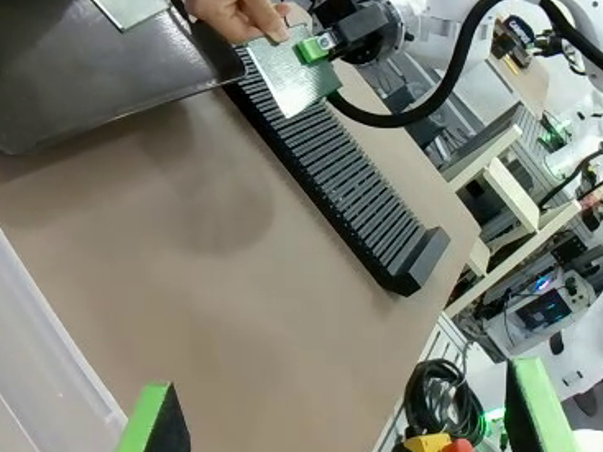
Query: I'm wondering how far the tray near x=13, y=43 is from pixel x=84, y=166.
A) 12 in
B) 26 in
C) 6 in
D) 3 in
Result: C
Query: I'm wondering how far pixel x=523, y=130 is from pixel x=10, y=240.
A) 41 in
B) 90 in
Result: B
Query: I'm wondering how far pixel x=163, y=216 is from pixel x=378, y=413.
A) 13 in
B) 8 in
Result: A
